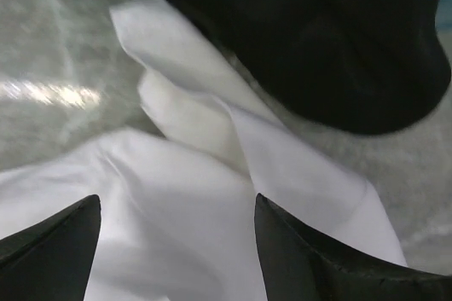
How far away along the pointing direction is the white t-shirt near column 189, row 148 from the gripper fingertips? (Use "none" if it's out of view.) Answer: 6.5 centimetres.
